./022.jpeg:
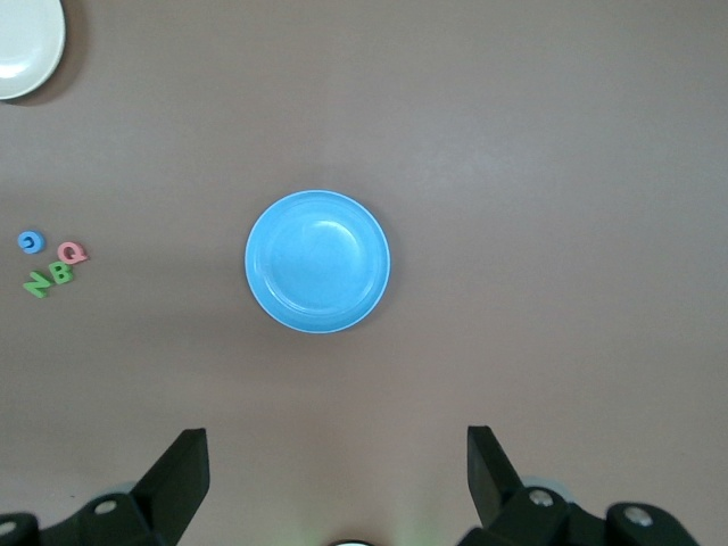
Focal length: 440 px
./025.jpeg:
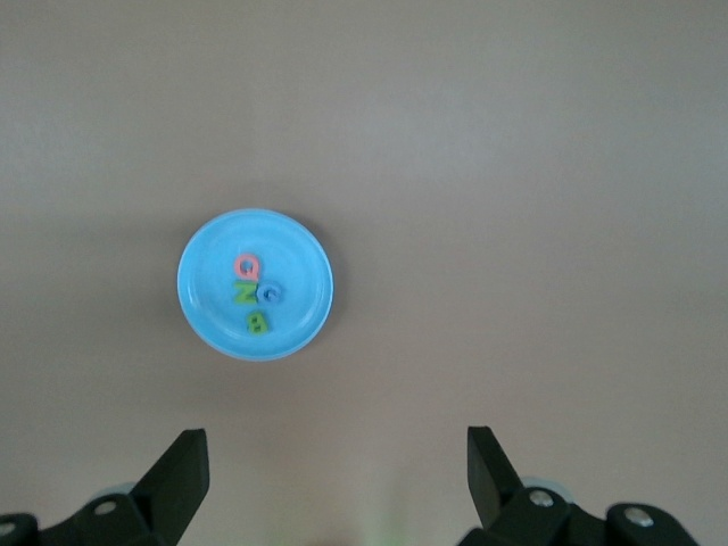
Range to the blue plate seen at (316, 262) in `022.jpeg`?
62.0 centimetres
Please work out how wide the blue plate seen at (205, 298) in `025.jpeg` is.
20.0 centimetres
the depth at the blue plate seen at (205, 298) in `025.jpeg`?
58.0 centimetres
